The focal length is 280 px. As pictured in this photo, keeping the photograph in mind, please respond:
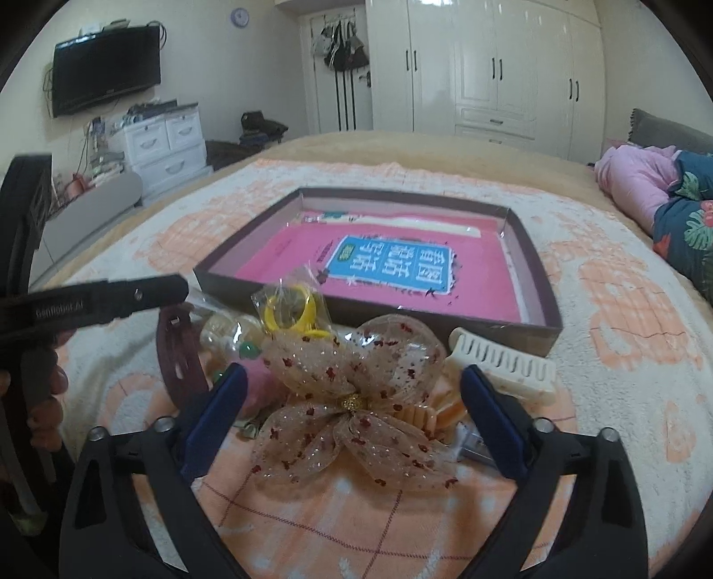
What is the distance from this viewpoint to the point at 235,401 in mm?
93

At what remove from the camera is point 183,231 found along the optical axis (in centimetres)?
38.1

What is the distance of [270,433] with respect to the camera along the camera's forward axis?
4.47 inches

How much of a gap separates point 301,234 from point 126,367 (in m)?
0.25

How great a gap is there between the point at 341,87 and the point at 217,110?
160.7cm

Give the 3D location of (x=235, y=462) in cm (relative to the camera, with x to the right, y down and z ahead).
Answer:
(-6.6, 9.5, 12.1)

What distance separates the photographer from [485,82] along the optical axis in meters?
1.69

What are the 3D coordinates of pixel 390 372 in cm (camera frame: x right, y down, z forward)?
(1.7, 3.6, 12.2)

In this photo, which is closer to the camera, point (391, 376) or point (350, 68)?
point (391, 376)

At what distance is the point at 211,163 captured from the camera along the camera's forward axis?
142.9 cm

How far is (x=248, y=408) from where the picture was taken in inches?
5.30

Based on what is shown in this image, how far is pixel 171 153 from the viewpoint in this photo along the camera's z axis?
3.747ft

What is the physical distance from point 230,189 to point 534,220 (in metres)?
0.60

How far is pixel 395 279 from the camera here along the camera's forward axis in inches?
9.89

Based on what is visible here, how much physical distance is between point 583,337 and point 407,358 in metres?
0.18

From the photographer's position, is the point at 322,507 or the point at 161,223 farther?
the point at 161,223

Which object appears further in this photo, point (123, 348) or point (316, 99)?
point (316, 99)

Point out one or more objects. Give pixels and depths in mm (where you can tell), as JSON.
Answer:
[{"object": "orange comb", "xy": [428, 414], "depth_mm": 135}, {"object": "pink book", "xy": [383, 267], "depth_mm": 265}, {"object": "clear bag", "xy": [289, 311]}, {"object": "cream comb clip", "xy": [503, 365], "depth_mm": 132}, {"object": "sheer bow", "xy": [356, 392], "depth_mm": 129}]
